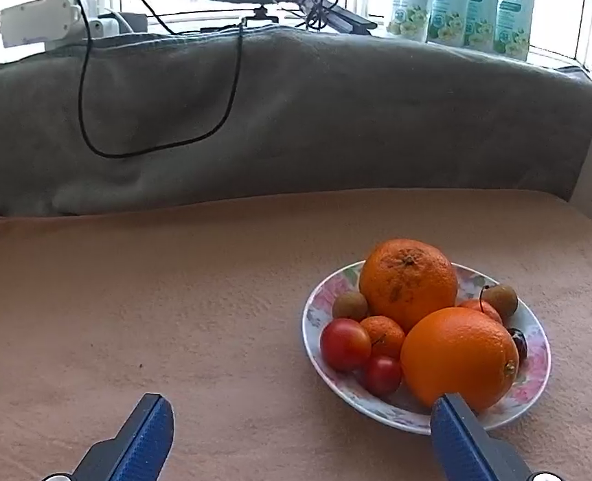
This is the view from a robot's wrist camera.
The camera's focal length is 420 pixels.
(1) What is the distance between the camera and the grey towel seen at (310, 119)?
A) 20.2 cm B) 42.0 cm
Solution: B)
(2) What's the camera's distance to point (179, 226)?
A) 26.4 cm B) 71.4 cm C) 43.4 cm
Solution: C)
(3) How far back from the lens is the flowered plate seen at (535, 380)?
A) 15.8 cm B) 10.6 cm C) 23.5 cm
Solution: C)
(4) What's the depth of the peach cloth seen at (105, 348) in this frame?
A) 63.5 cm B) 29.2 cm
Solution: B)
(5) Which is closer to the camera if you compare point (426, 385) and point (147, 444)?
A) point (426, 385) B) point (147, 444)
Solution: B)
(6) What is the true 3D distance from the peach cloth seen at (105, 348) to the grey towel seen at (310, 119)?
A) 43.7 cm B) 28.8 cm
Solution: B)
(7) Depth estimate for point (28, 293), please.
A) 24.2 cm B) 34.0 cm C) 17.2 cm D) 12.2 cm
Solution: B)
